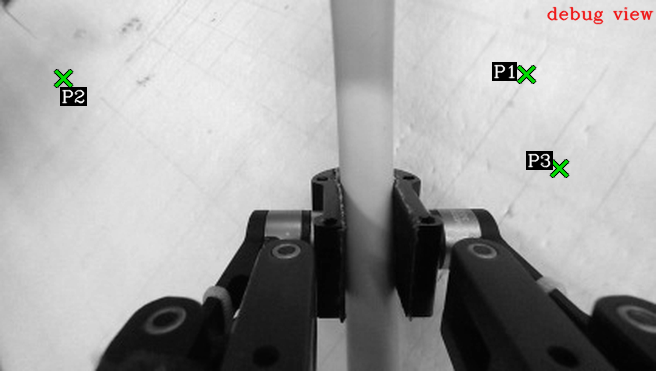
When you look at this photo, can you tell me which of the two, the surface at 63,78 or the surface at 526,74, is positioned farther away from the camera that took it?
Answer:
Looks like the surface at 63,78.
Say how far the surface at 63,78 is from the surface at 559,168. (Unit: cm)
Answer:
Approximately 28.9 cm.
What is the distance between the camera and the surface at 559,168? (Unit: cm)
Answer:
The camera is 10.6 cm from the surface at 559,168.
